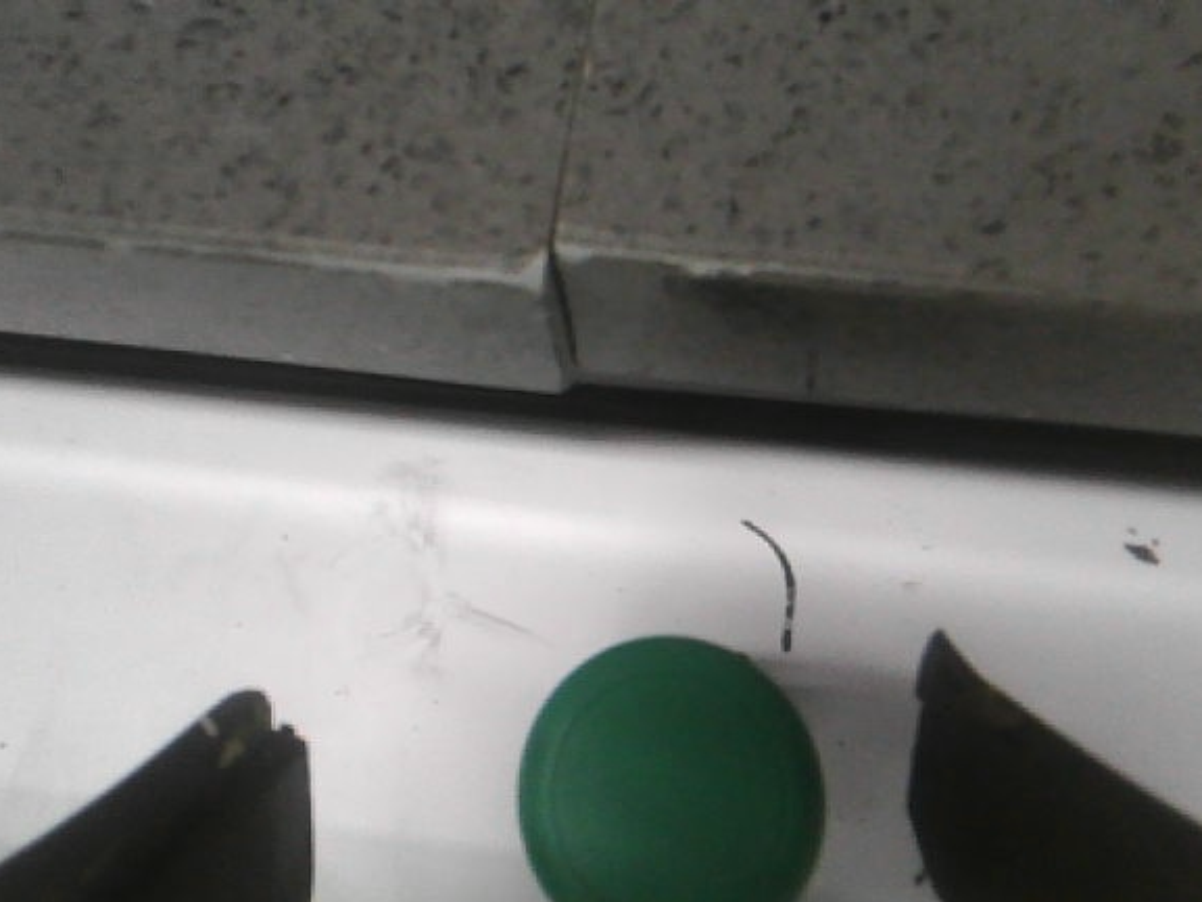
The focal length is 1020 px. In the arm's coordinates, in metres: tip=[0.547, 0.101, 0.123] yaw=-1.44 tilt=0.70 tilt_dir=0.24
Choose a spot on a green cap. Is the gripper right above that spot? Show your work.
Green cap: pixel (675, 798)
Spot straight below the gripper: (619, 767)
Gap right in the picture ≈ 0.007 m
Gap up in the picture ≈ -0.004 m
Picture right, in the arm's axes = (cos(yaw), sin(yaw)) = (cos(-1.44), sin(-1.44)) = (0.130, -0.991)
Picture up, in the arm's axes = (-sin(yaw), cos(yaw)) = (0.991, 0.130)
Move = gap right × picture right + gap up × picture up = 0.007 × (0.130, -0.991) + (-0.004) × (0.991, 0.130) = (-0.003, -0.007) m
New position = tip + move = (0.547, 0.101) + (-0.003, -0.007) = (0.544, 0.094) m
Length of the move = √((-0.003)² + (-0.007)²) = 0.008 m
Lined up (within 0.02 m)? 0.008 < 0.02, so yes
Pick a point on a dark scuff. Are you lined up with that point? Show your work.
Dark scuff: pixel (789, 583)
Spot straight below the gripper: (619, 767)
Gap right in the picture ≈ 0.031 m
Gap up in the picture ≈ 0.040 m
Picture right, in the arm's axes = (cos(yaw), sin(yaw)) = (cos(-1.44), sin(-1.44)) = (0.130, -0.991)
Picture up, in the arm's axes = (-sin(yaw), cos(yaw)) = (0.991, 0.130)
Move = gap right × picture right + gap up × picture up = 0.031 × (0.130, -0.991) + 0.040 × (0.991, 0.130) = (0.044, -0.026) m
New position = tip + move = (0.547, 0.101) + (0.044, -0.026) = (0.591, 0.075) m
Length of the move = √(0.044² + (-0.026)²) = 0.051 m
Lined up (within 0.02 m)? 0.051 ≥ 0.02, so no
